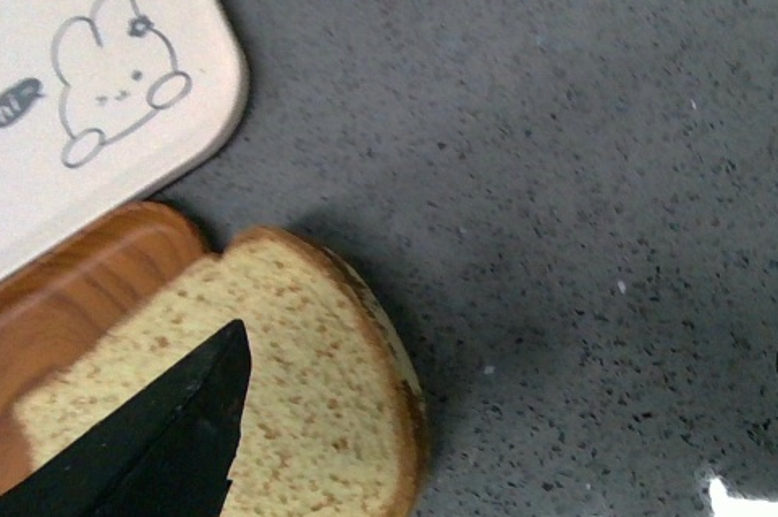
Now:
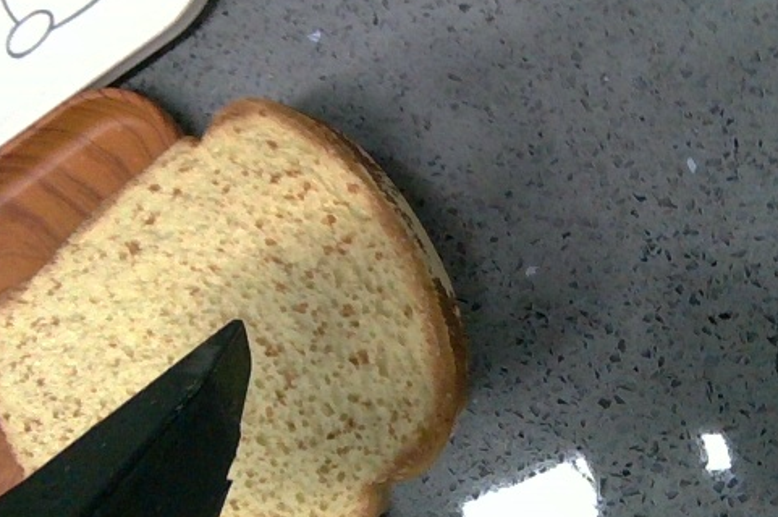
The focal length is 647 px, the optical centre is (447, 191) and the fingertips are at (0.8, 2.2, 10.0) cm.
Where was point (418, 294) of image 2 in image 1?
[389, 394]
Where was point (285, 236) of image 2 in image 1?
[285, 340]
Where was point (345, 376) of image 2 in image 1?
[328, 459]
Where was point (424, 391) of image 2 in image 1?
[391, 474]
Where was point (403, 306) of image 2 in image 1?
[377, 402]
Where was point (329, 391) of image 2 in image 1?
[315, 471]
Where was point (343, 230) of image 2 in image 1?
[332, 337]
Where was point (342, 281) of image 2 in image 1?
[329, 380]
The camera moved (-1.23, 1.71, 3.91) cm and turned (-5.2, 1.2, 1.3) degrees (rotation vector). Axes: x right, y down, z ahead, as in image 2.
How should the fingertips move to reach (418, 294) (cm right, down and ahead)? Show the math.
Same point in image 1: (389, 394)
Lens distortion: small
With the camera's turn undone = (389, 394) rotated by (5.2, -1.2, -1.3) degrees = (381, 333)
Parallax in y = 333 - 294 = 39 px
Pixels from centre = 333 - 191 = 142 px
Depth = (focal length · move down - pixels from centre · move ahead) / parallax = (647 · 1.71 - 142 · 3.91) / 39 = (1106.37 - 555.22) / 39 = 551.15 / 39 = 14.1 cm
Right of the camera = (x - centre x) · depth / focal length = (418 - 447) · 14.1 / 647 = -0.6 cm
Down from the camera = (y - centre y) · depth / focal length = (294 - 191) · 14.1 / 647 = 2.2 cm
Offset = (right, down, depth) - fingertips = (-0.6, 2.2, 14.1) - (0.8, 2.2, 10.0) = (-1.4, 0.0, 4.1) cm
Between the fingers? no
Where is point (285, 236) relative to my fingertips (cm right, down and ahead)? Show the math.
Same point in image 1: (285, 340)
Lens distortion: small
With the camera's turn undone = (285, 340) rotated by (5.2, -1.2, -1.3) degrees = (276, 284)
Parallax in y = 284 - 236 = 48 px
Pixels from centre = 284 - 191 = 93 px
Depth = (focal length · move down - pixels from centre · move ahead) / parallax = (647 · 1.71 - 93 · 3.91) / 48 = (1106.37 - 363.63) / 48 = 742.74 / 48 = 15.5 cm
Right of the camera = (x - centre x) · depth / focal length = (285 - 447) · 15.5 / 647 = -3.9 cm
Down from the camera = (y - centre y) · depth / focal length = (236 - 191) · 15.5 / 647 = 1.1 cm
Offset = (right, down, depth) - fingertips = (-3.9, 1.1, 15.5) - (0.8, 2.2, 10.0) = (-4.7, -1.1, 5.5) cm
Between the fingers? no
